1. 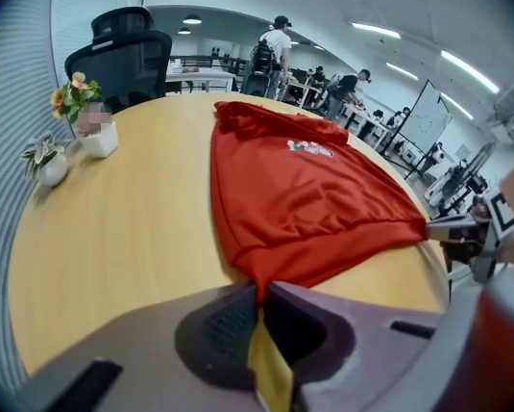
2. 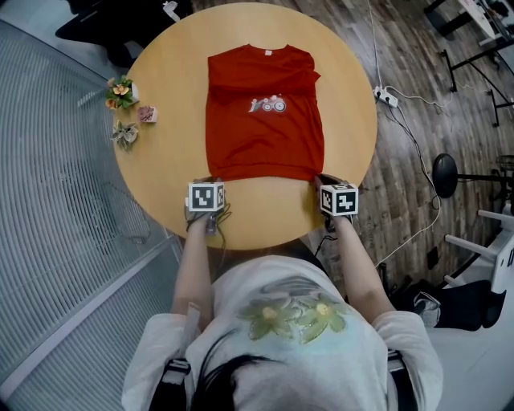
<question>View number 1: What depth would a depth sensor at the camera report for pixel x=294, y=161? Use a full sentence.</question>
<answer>The distance between the lens and pixel x=294, y=161 is 235 millimetres.</answer>
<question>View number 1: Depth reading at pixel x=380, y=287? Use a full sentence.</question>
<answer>The camera's distance to pixel x=380, y=287 comes out to 121 millimetres.</answer>
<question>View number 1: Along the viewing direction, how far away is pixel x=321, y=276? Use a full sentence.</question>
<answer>Relative to the camera, pixel x=321, y=276 sits at a depth of 128 millimetres.</answer>
